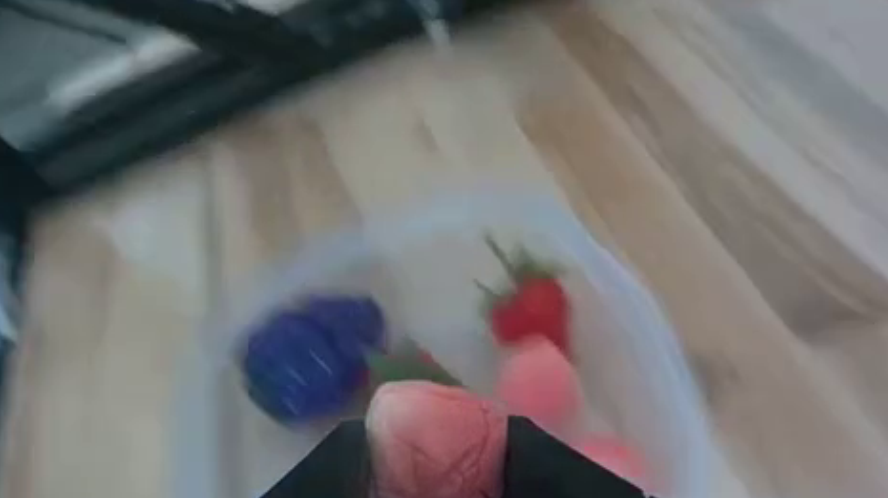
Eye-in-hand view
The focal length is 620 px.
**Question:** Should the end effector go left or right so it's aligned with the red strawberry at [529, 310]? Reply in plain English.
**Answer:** The red strawberry at [529, 310] lies to the gripper's right.

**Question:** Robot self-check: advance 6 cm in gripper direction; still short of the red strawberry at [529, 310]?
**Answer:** Yes.

